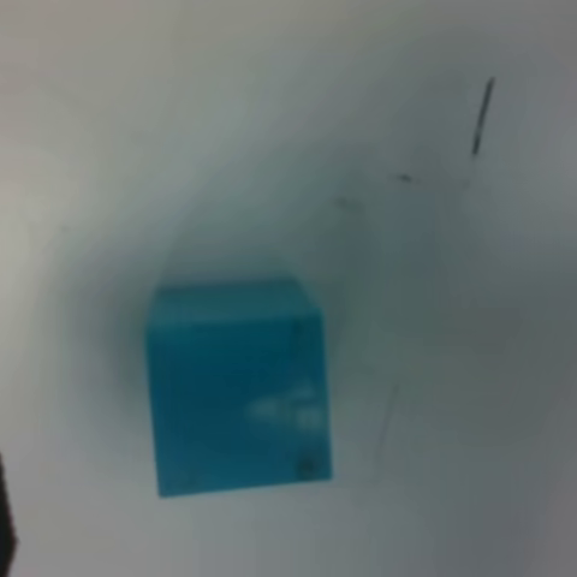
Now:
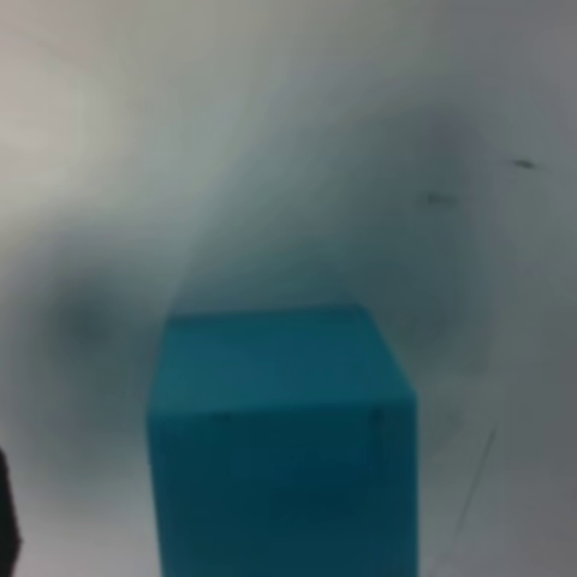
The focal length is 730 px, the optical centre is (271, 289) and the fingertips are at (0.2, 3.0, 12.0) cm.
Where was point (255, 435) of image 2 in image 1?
[219, 344]
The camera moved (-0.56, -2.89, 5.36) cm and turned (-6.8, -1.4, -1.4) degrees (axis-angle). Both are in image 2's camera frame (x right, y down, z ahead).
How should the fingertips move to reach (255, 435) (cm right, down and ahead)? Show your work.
In image 1: (219, 344)
Lens distortion: small
Without the rotation = (219, 344) rotated by (6.8, 1.4, 1.4) degrees = (237, 256)
Shift in y = 256 - 435 = -179 px
Pixels from centre = 256 - 289 = -33 px
Depth = (focal length × move down - pixels from centre × move ahead) / shift = (730 × (-2.89) - (-33) × 5.36) / (-179) = (-2109.7 - (-176.88)) / (-179) = -1932.82 / (-179) = 10.8 cm
Right of the camera = (x - centre x) × depth / focal length = (255 - 271) × 10.8 / 730 = -0.2 cm
Down from the camera = (y - centre y) × depth / focal length = (435 - 289) × 10.8 / 730 = 2.2 cm
From the fingertips = (right, down, depth) - fingertips = (-0.2, 2.2, 10.8) - (0.2, 3.0, 12.0) = (-0.4, -0.8, -1.2) cm
Between the fingers? maybe
